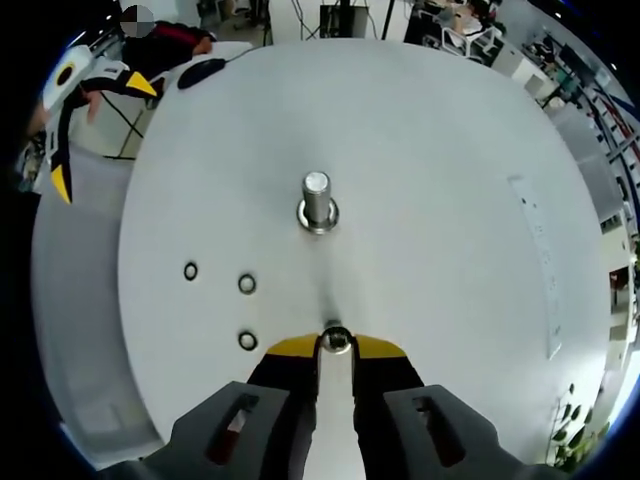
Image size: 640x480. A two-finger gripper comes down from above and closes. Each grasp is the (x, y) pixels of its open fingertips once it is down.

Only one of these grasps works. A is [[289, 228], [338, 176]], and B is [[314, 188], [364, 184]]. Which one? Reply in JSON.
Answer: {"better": "A", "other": "finger_hits_object"}

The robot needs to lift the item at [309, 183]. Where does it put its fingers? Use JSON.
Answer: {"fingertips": [[291, 203], [344, 198]]}

